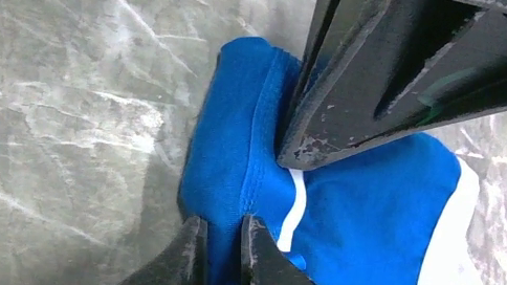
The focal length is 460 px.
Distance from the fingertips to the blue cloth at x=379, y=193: 0.08 metres.
